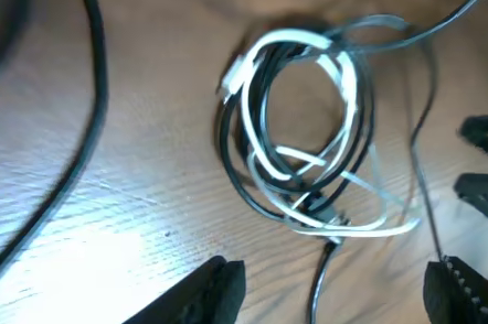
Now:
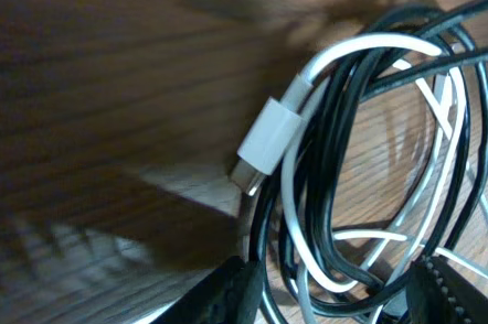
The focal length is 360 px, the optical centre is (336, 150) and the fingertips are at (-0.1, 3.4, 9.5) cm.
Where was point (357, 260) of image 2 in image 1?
[292, 173]
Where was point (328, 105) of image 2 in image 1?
[265, 64]
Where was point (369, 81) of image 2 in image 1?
[287, 55]
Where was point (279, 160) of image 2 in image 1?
[240, 87]
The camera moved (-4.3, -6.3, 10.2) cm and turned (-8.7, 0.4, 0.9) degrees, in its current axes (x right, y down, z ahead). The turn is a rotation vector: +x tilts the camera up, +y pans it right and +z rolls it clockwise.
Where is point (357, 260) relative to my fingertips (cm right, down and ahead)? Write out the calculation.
In image 1: (292, 173)
Lens distortion: small
Without the rotation = (292, 173) rotated by (8.7, -0.4, -0.9) degrees = (289, 119)
Shift in y = 119 - 260 = -141 px
Pixels from centre = 119 - 150 = -31 px
Depth = (focal length * move down - pixels from centre * move ahead) / shift = (360 * (-6.3) - (-31) * 10.2) / (-141) = (-2268 - (-316.2)) / (-141) = -1951.8 / (-141) = 13.8 cm
Right of the camera = (x - centre x) * depth / focal length = (357 - 336) * 13.8 / 360 = 0.8 cm
Down from the camera = (y - centre y) * depth / focal length = (260 - 150) * 13.8 / 360 = 4.2 cm
Offset = (right, down, depth) - fingertips = (0.8, 4.2, 13.8) - (-0.1, 3.4, 9.5) = (0.9, 0.8, 4.3) cm
Between the fingers? no
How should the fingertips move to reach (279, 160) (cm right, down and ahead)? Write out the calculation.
In image 1: (240, 87)
Lens distortion: small
Without the rotation = (240, 87) rotated by (8.7, -0.4, -0.9) degrees = (232, 30)
Shift in y = 30 - 160 = -130 px
Pixels from centre = 30 - 150 = -120 px
Depth = (focal length * move down - pixels from centre * move ahead) / shift = (360 * (-6.3) - (-120) * 10.2) / (-130) = (-2268 - (-1224)) / (-130) = -1044 / (-130) = 8.0 cm
Right of the camera = (x - centre x) * depth / focal length = (279 - 336) * 8.0 / 360 = -1.3 cm
Down from the camera = (y - centre y) * depth / focal length = (160 - 150) * 8.0 / 360 = 0.2 cm
Offset = (right, down, depth) - fingertips = (-1.3, 0.2, 8.0) - (-0.1, 3.4, 9.5) = (-1.2, -3.2, -1.5) cm
Between the fingers? no
